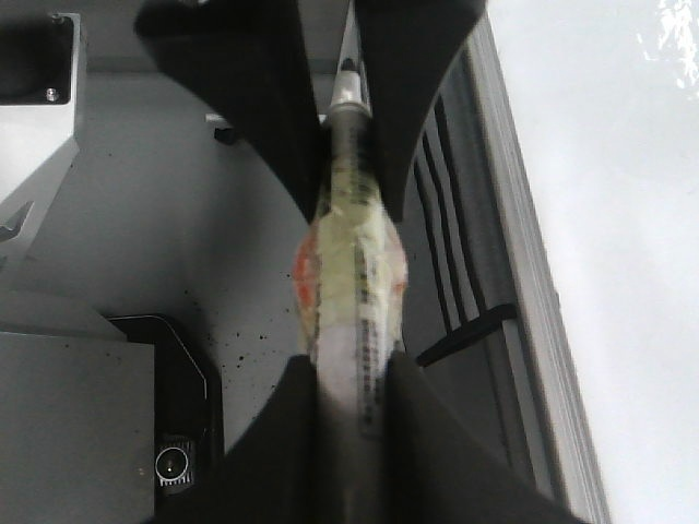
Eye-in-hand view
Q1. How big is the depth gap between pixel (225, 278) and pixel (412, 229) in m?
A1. 0.498

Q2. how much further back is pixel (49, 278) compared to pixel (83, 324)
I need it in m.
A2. 0.303

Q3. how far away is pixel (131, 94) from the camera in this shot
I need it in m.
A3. 1.220

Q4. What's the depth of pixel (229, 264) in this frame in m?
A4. 1.110

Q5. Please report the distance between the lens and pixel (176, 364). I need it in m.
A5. 0.891

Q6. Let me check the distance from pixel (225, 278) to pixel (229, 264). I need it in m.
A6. 0.032

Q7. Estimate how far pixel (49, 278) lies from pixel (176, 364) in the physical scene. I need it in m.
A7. 0.360

